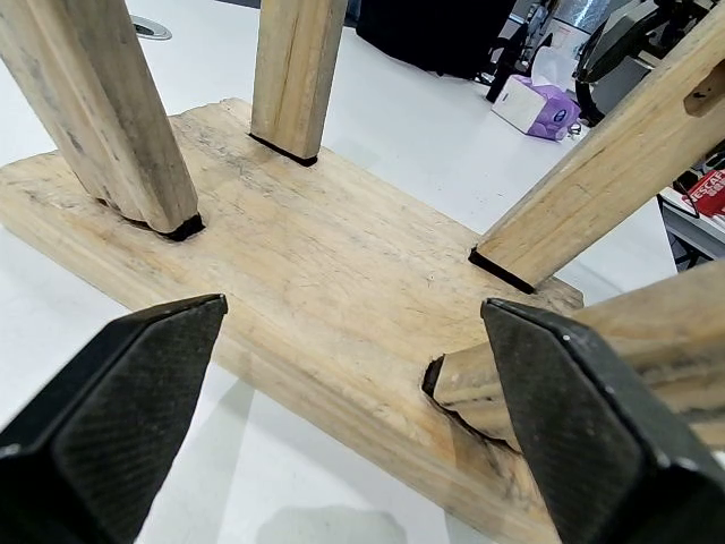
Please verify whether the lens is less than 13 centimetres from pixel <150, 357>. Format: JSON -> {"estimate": true}
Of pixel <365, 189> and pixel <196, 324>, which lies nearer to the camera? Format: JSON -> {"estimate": "pixel <196, 324>"}
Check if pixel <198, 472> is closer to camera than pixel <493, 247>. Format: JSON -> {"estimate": true}
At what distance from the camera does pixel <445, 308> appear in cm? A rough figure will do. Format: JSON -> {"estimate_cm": 16}
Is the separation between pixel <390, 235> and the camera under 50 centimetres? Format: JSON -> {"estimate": true}
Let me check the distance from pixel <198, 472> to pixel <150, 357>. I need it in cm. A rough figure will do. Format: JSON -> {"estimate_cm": 6}
